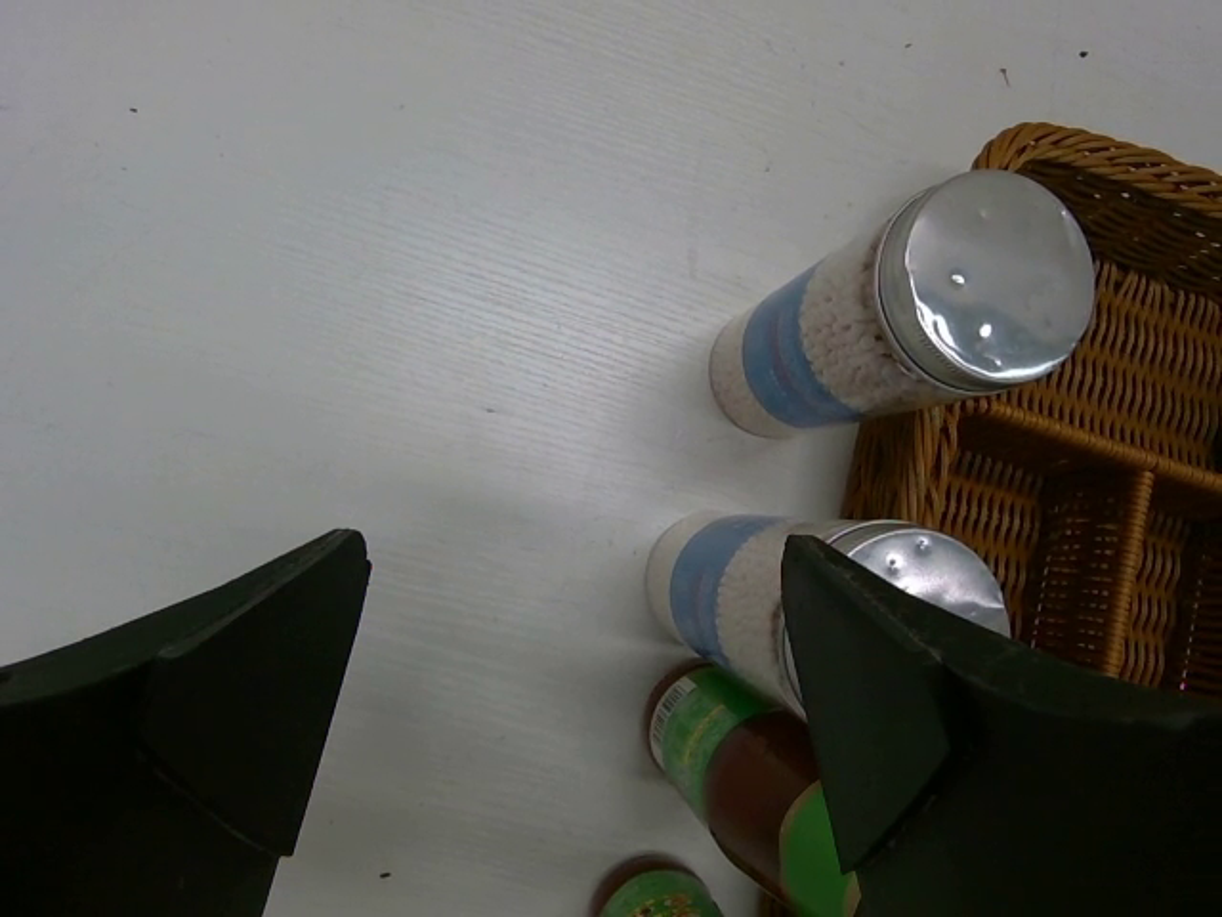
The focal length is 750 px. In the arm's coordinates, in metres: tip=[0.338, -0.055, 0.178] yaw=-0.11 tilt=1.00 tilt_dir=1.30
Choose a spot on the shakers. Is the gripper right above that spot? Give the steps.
Shakers: pixel (736, 574)
Where the gripper would land: (495, 544)
Gap right in the image ≈ 0.064 m
Gap up in the image ≈ -0.009 m
Image right, in the arm's axes = (cos(yaw), sin(yaw)) = (cos(-0.11), sin(-0.11)) = (0.994, -0.110)
Image up, in the arm's axes = (-sin(yaw), cos(yaw)) = (0.110, 0.994)
Move = gap right × image right + gap up × image up = 0.064 × (0.994, -0.110) + (-0.009) × (0.110, 0.994) = (0.063, -0.016) m
Goal = tip + move = (0.338, -0.055) + (0.063, -0.016) = (0.401, -0.071) m
Distance to move = √(0.063² + (-0.016)²) = 0.065 m
Lined up (within 0.02 m)? 0.065 ≥ 0.02, so no
